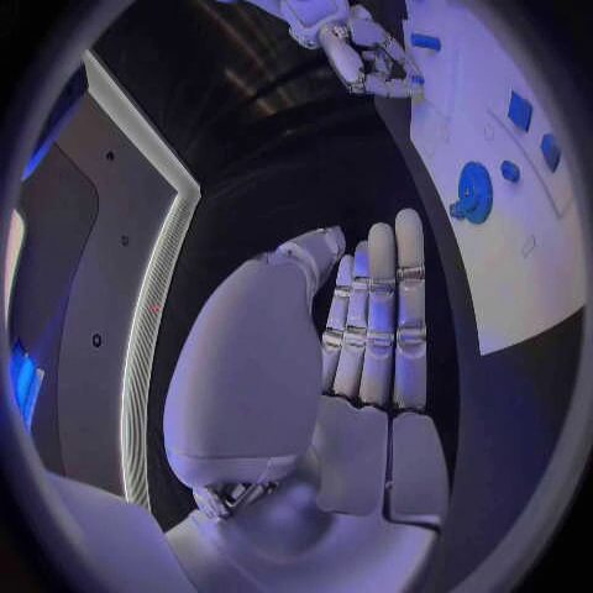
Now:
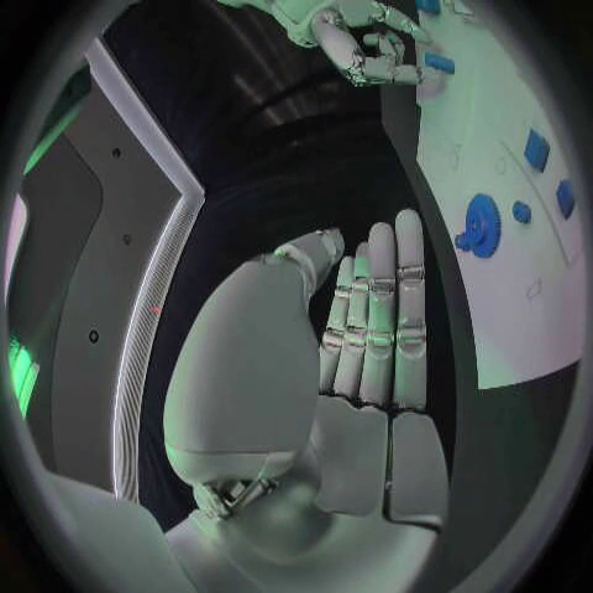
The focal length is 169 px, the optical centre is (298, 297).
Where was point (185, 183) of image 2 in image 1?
[181, 180]
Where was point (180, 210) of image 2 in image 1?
[177, 207]
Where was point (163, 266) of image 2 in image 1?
[162, 265]
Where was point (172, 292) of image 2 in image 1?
[172, 290]
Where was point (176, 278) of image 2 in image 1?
[175, 276]
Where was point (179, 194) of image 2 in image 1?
[175, 192]
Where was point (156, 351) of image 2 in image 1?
[159, 350]
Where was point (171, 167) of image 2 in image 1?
[165, 166]
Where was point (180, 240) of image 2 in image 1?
[179, 237]
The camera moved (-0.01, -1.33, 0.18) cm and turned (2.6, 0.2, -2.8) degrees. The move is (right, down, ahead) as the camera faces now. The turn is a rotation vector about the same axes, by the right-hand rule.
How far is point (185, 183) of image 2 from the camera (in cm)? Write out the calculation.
Same point in image 1: (181, 180)
Lens distortion: too large to triangulate
Depth by eye ~ 142.5 cm
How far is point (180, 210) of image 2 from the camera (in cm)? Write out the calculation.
Same point in image 1: (177, 207)
Lens distortion: too large to triangulate
Depth by eye ~ 137.0 cm
